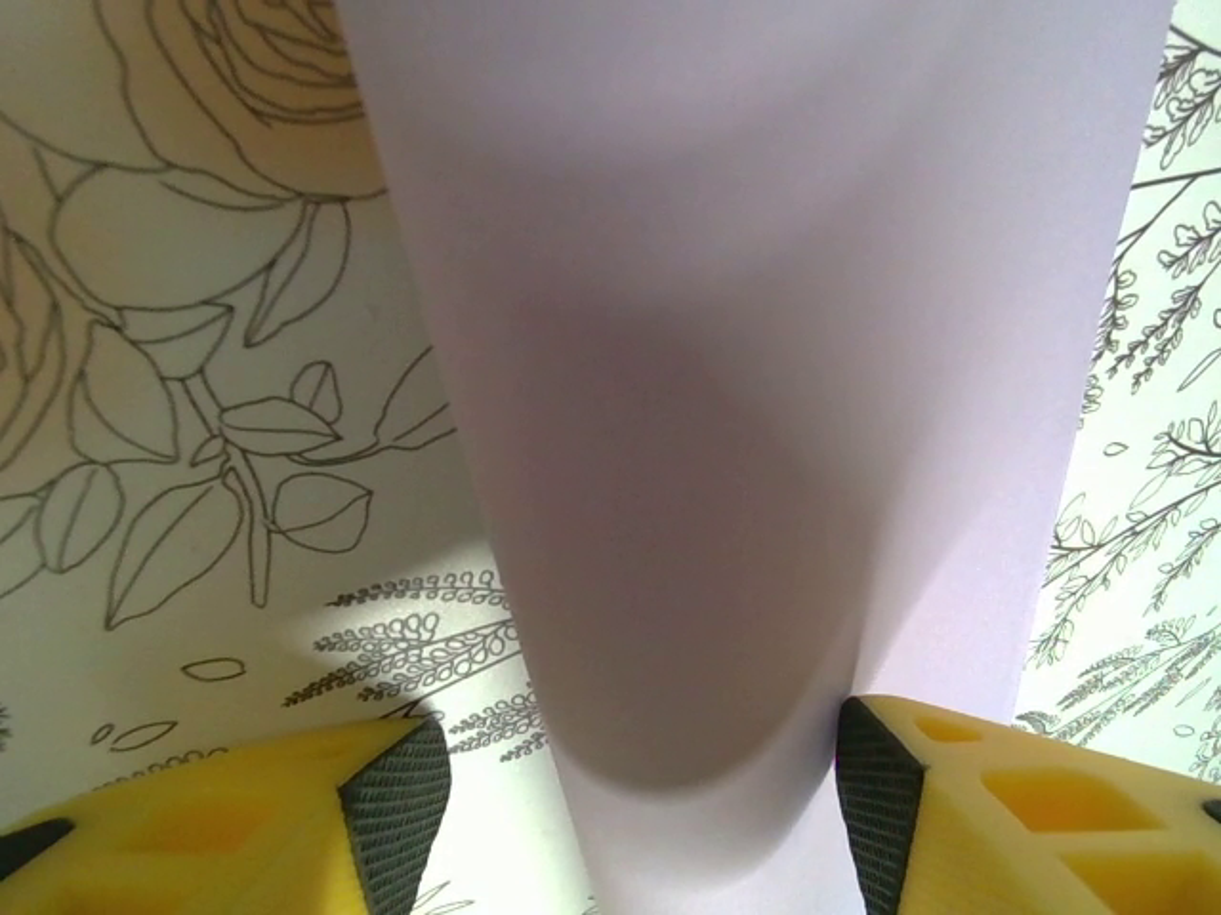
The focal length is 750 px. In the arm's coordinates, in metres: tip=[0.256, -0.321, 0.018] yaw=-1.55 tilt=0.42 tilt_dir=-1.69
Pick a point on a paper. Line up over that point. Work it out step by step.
Paper: pixel (760, 262)
Going straight down, the gripper lands at: (622, 714)
Error right in the image: about 0.015 m
Error up in the image: about 0.057 m
Image right, in the arm's axes = (cos(yaw), sin(yaw)) = (cos(-1.55), sin(-1.55)) = (0.021, -1.000)
Image up, in the arm's axes = (-sin(yaw), cos(yaw)) = (1.000, 0.021)
Move = error right * image right + error up * image up = 0.015 * (0.021, -1.000) + 0.057 * (1.000, 0.021) = (0.057, -0.014) m
New position = tip + move = (0.256, -0.321) + (0.057, -0.014) = (0.313, -0.335) m
Length of the move = sqrt(0.057^2 + (-0.014)^2) = 0.059 m
Already lined up (within 0.02 m)? 0.059 >= 0.02, so no
